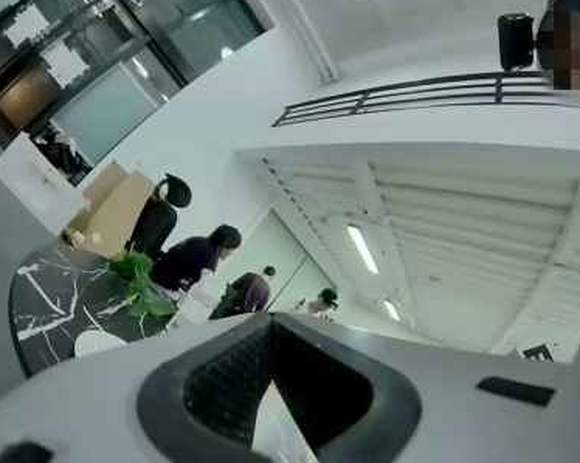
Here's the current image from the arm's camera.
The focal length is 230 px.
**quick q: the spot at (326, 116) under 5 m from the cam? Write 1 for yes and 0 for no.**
1

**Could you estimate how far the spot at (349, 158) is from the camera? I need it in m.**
2.12 m.

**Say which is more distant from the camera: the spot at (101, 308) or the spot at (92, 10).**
The spot at (92, 10).

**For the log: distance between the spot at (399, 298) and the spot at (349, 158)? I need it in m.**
3.93 m.

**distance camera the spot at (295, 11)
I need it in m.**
3.02 m.

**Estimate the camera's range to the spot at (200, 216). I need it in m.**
3.30 m.

